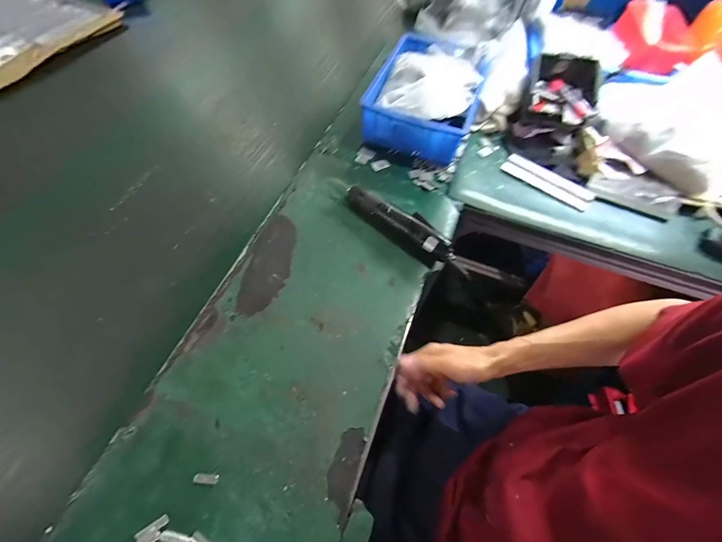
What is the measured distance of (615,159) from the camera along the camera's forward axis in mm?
561

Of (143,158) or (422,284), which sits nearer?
(422,284)

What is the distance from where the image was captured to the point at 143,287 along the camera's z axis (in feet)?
3.687

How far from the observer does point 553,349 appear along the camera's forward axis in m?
0.393

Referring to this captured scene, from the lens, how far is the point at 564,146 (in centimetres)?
59.6

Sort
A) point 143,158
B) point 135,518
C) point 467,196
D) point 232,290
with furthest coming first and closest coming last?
point 143,158 > point 467,196 > point 232,290 > point 135,518

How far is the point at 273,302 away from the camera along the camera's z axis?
44.2 cm

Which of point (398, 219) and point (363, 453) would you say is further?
point (398, 219)

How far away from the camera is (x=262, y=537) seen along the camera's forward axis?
32.1 centimetres

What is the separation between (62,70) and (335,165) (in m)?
0.854

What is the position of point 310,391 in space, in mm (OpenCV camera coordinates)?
(-65, 156, 394)

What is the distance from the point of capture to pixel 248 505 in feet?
1.096

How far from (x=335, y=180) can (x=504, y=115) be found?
1.217 feet

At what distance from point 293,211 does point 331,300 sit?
7.02 inches

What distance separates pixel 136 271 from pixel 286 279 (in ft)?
3.082

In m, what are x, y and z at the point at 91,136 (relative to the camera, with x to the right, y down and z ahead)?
(-0.843, -0.422, 0.956)

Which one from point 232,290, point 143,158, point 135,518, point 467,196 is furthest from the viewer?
point 143,158

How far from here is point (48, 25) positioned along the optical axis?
0.746 meters

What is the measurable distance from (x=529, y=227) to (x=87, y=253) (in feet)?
4.212

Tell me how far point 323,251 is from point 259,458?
293 millimetres

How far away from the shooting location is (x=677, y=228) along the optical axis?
1.647ft

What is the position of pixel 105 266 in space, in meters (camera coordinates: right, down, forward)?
(-0.872, -0.014, 1.043)

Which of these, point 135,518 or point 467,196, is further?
point 467,196
